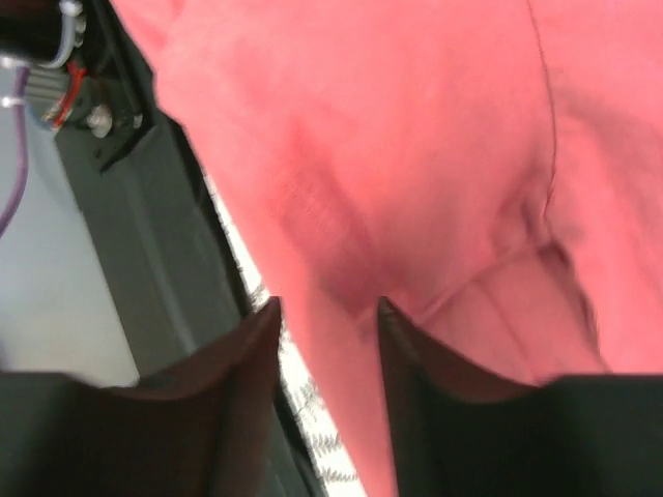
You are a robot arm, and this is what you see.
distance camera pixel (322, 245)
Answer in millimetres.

Around 192mm.

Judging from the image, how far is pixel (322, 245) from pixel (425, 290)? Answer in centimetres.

roughly 5cm

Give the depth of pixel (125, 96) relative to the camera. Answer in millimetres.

253mm from the camera.

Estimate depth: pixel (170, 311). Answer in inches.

I'd estimate 11in.

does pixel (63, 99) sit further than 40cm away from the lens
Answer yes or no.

no

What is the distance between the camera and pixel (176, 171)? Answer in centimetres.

24cm or so.

